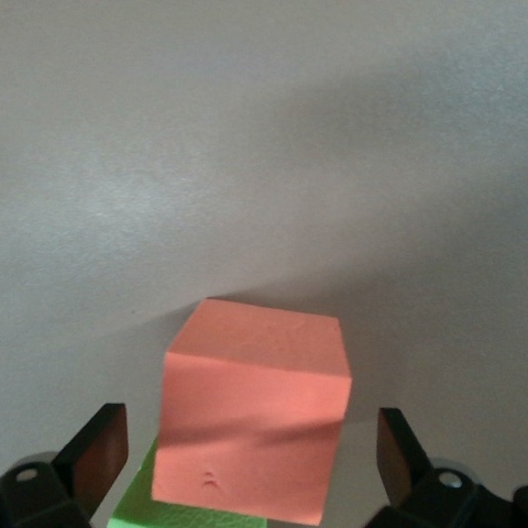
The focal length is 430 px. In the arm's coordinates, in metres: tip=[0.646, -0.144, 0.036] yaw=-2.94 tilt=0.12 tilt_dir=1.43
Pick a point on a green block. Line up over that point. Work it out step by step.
Green block: at (161, 506)
Where the gripper would land: (252, 429)
Gap right in the picture ≈ -0.038 m
Gap up in the picture ≈ -0.032 m
Picture right, in the arm's axes = (cos(yaw), sin(yaw)) = (cos(-2.94), sin(-2.94)) = (-0.980, -0.200)
Picture up, in the arm's axes = (-sin(yaw), cos(yaw)) = (0.200, -0.980)
Move = gap right * picture right + gap up * picture up = -0.038 * (-0.980, -0.200) + (-0.032) * (0.200, -0.980) = (0.031, 0.039) m
Goal = tip + move = (0.646, -0.144) + (0.031, 0.039) = (0.677, -0.105) m
Length of the move = sqrt(0.031^2 + 0.039^2) = 0.050 m
Lined up to begin with (within 0.02 m)? 0.050 >= 0.02, so no
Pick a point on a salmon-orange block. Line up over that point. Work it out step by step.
Salmon-orange block: at (253, 422)
Where the gripper would land: (252, 429)
Gap right in the picture ≈ 0.002 m
Gap up in the picture ≈ 0.013 m
Picture right, in the arm's axes = (cos(yaw), sin(yaw)) = (cos(-2.94), sin(-2.94)) = (-0.980, -0.200)
Picture up, in the arm's axes = (-sin(yaw), cos(yaw)) = (0.200, -0.980)
Move = gap right * picture right + gap up * picture up = 0.002 * (-0.980, -0.200) + 0.013 * (0.200, -0.980) = (0.001, -0.013) m
Goal = tip + move = (0.646, -0.144) + (0.001, -0.013) = (0.647, -0.157) m
Length of the move = sqrt(0.001^2 + (-0.013)^2) = 0.013 m
Lined up to begin with (within 0.02 m)? 0.013 < 0.02, so yes
